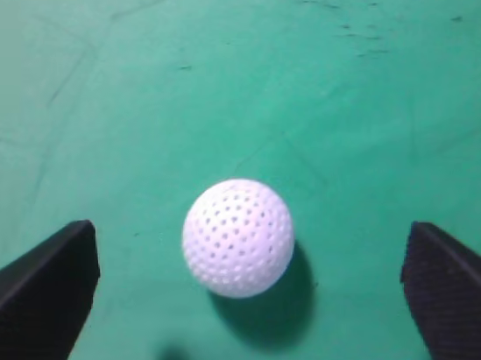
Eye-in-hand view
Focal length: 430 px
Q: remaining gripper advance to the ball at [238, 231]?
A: approx. 18 millimeters
